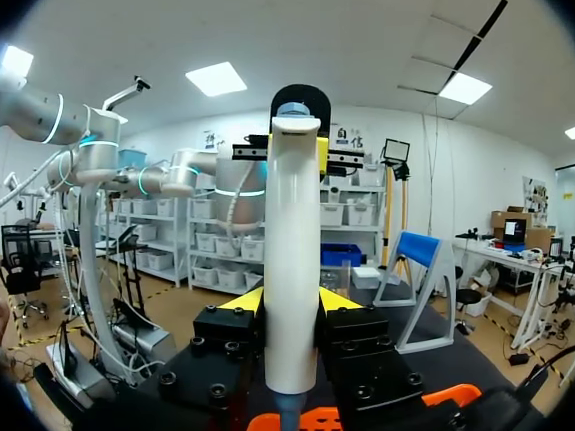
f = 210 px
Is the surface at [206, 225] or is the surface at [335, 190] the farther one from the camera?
surface at [206, 225]
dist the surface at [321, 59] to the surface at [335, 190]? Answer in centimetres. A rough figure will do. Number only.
139
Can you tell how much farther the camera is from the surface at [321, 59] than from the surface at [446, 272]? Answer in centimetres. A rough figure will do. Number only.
137
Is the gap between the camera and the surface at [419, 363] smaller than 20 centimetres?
No.
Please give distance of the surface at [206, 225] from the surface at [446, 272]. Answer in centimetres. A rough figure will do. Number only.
303
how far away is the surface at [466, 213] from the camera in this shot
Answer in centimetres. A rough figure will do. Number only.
231
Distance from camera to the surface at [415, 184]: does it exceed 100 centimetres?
Yes.
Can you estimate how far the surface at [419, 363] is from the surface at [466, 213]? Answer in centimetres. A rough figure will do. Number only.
314
